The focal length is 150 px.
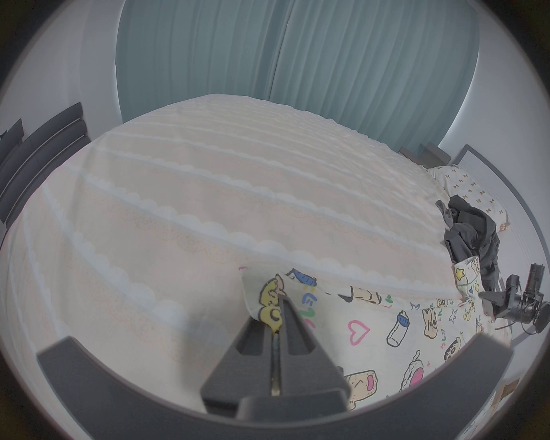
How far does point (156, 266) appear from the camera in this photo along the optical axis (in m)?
0.097

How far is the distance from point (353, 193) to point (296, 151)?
14.7cm

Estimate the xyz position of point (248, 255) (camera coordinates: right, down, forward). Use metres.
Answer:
(-0.022, 0.031, 0.123)

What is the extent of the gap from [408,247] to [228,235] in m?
0.256

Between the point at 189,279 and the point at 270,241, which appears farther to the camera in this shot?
the point at 270,241

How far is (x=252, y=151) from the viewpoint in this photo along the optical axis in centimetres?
25.0

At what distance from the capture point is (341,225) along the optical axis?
17.3 cm

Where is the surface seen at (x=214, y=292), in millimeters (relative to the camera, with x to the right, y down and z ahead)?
(-44, 53, 98)

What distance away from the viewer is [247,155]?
23.5cm

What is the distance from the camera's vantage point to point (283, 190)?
19.3 cm

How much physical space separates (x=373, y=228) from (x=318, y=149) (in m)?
0.237

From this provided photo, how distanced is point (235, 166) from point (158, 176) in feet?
0.354

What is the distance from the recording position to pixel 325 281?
0.396 feet

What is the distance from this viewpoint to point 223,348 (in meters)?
0.073

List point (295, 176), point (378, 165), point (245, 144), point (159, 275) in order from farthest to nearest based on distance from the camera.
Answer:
point (378, 165) → point (245, 144) → point (295, 176) → point (159, 275)

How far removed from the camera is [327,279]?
0.122 metres

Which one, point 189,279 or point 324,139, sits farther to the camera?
point 324,139

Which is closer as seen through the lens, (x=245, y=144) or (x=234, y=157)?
(x=234, y=157)

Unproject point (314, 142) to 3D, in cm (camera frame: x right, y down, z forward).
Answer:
(10.9, -21.0, 36.6)

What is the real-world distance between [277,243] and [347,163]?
29.6 centimetres

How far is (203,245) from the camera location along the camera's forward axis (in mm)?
120

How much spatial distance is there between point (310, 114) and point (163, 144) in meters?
0.802

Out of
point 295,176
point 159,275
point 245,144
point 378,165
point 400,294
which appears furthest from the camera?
point 378,165
